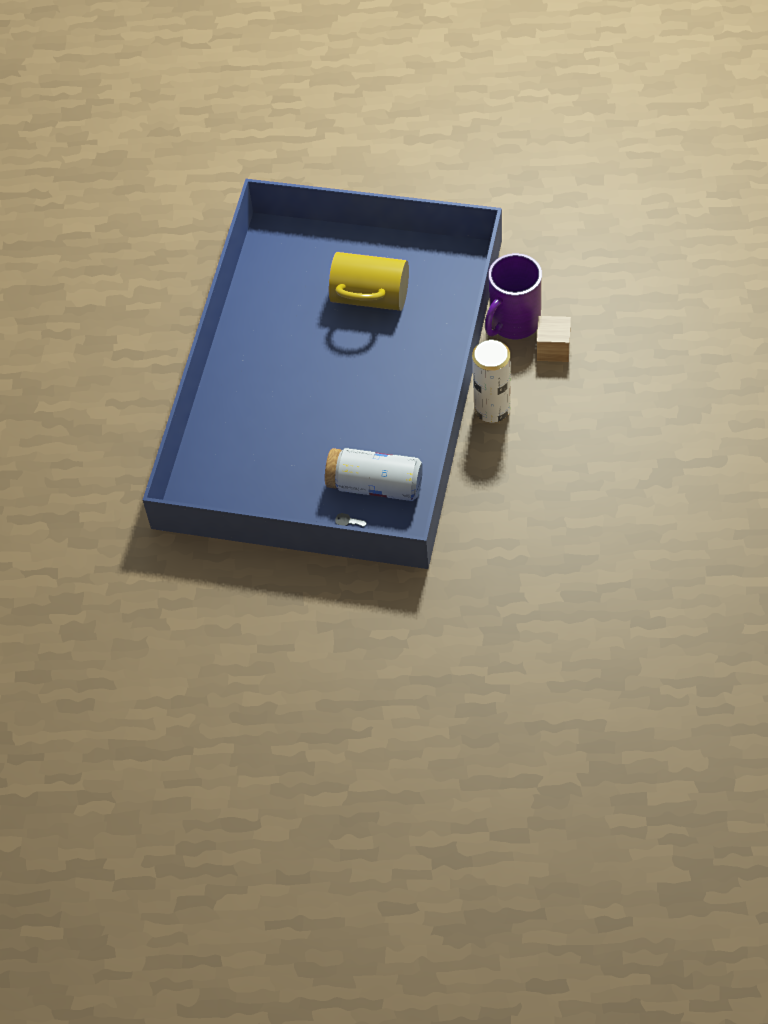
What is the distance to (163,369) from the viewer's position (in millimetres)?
2929

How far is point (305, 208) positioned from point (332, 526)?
0.62 m

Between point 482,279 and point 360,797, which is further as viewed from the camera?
point 482,279

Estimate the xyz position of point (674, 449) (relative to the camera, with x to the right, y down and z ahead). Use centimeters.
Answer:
(41.4, -8.9, 279.8)

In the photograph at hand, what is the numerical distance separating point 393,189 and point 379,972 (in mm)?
1276

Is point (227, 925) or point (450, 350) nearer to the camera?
point (227, 925)

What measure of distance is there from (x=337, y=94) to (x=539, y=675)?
1120mm

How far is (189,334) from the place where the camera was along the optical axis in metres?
2.96

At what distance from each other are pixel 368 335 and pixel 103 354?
1.311 ft

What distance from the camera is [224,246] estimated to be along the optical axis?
295.4cm

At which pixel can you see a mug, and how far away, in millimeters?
(514, 297), 2839 millimeters

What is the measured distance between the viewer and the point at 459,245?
9.915 feet

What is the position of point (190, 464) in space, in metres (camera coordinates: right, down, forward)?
(-0.279, -0.068, 2.829)

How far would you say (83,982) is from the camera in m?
2.42

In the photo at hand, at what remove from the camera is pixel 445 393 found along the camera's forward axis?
9.419 ft

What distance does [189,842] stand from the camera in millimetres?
2513

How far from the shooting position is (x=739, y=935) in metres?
2.40

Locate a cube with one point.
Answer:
(553, 338)

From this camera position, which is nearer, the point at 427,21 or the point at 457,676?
the point at 457,676
